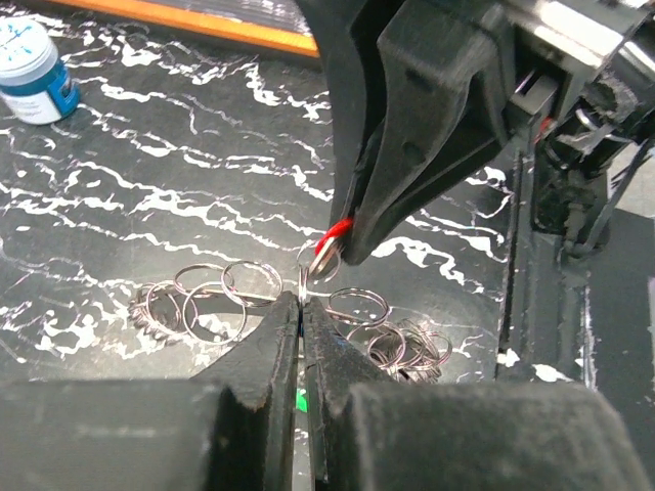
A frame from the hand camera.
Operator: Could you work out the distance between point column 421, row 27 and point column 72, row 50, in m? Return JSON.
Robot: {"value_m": 0.499}
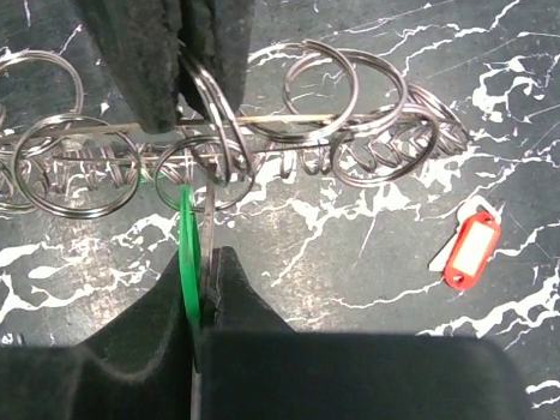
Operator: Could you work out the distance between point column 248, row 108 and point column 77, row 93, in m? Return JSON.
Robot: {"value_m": 0.097}
